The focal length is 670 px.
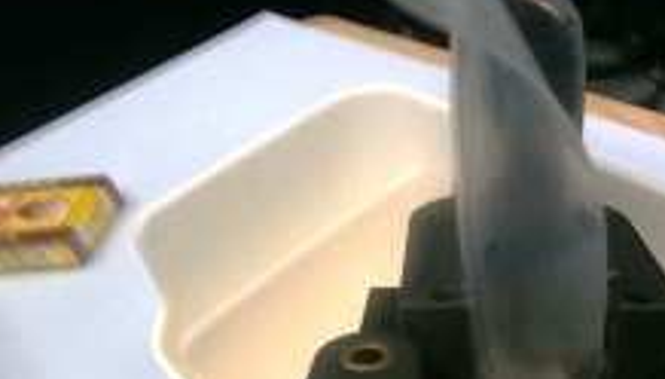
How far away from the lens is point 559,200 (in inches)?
2.77

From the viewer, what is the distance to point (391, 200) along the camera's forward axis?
28.6 cm

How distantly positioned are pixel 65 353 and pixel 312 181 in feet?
0.525

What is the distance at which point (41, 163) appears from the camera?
1.717 feet

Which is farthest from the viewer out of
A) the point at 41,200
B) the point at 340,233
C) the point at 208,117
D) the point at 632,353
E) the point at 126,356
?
the point at 208,117

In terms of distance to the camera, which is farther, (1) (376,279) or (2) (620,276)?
(1) (376,279)

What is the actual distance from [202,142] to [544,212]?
43.5 centimetres

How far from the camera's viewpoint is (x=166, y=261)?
27.1 centimetres

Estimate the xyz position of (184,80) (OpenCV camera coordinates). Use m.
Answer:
(-0.118, -0.088, 0.579)

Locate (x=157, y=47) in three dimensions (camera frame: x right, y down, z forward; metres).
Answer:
(-0.286, -0.237, 1.193)

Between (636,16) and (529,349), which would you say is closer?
(529,349)

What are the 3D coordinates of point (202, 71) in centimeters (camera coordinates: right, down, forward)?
(-10.4, -9.7, 58.4)

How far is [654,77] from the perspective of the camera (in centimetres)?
150.8

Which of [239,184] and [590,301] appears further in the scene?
[239,184]

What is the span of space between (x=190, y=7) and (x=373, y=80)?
815 mm

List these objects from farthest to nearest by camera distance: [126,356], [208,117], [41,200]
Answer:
1. [208,117]
2. [41,200]
3. [126,356]

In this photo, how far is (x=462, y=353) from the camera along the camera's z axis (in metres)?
0.077

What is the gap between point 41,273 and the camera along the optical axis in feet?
1.362

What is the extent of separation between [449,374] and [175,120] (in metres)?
0.473

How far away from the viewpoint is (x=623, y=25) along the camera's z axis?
1500mm

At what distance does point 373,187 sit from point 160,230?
9.8cm

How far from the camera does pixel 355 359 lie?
73mm

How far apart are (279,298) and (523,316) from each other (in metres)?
0.200
